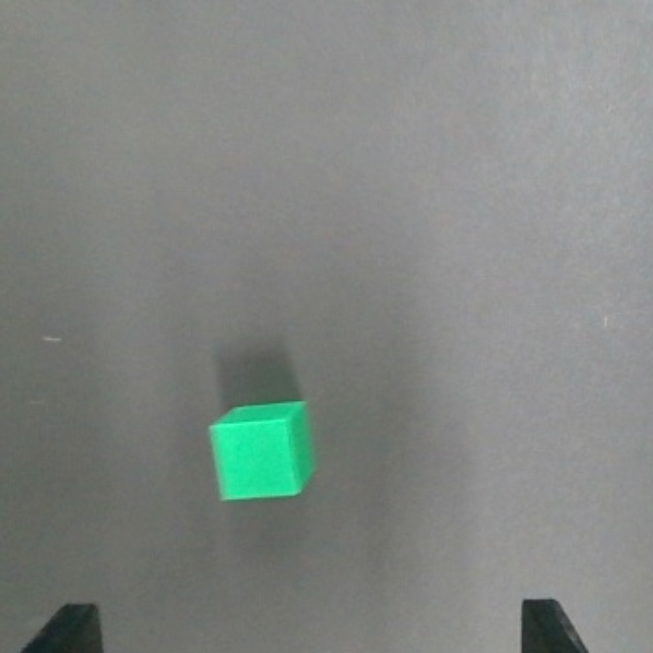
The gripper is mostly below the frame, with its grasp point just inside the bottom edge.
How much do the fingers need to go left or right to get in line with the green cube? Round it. left 3 cm
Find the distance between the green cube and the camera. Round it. around 31 cm
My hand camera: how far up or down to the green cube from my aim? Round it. up 2 cm
